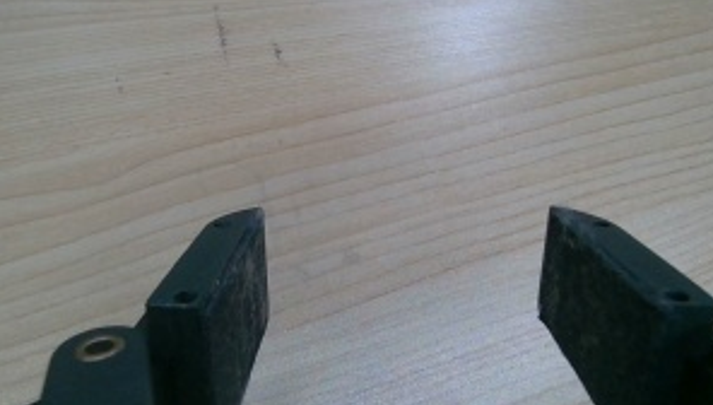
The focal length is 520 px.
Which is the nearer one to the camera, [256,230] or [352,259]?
[256,230]

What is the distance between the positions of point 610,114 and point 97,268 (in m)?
0.194

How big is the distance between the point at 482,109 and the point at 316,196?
77 millimetres

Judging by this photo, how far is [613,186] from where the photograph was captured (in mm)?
186

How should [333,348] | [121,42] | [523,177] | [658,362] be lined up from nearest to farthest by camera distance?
[658,362] < [333,348] < [523,177] < [121,42]

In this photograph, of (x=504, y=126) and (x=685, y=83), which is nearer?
(x=504, y=126)

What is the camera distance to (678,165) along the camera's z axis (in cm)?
19.4

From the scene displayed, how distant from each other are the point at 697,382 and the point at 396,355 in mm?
85

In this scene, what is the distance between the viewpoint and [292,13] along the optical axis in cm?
23.5

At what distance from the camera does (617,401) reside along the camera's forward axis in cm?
7.9

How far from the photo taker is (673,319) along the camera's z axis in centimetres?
6.8

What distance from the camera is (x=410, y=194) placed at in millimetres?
179

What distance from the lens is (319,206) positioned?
0.571 ft

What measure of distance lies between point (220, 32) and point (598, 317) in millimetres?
194

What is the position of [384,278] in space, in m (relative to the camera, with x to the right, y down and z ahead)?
(0.008, 0.023, 0.159)

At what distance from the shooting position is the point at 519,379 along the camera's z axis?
0.143 metres

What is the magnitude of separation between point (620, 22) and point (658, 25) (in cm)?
1.9

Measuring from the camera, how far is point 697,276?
166mm

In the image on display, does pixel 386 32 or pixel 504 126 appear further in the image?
pixel 386 32

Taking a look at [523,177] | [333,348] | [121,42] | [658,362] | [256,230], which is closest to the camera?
[658,362]

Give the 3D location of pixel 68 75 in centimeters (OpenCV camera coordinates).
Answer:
(-11.3, -4.9, 20.4)

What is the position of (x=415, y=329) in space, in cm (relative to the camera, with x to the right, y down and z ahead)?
(1.7, 3.7, 15.0)
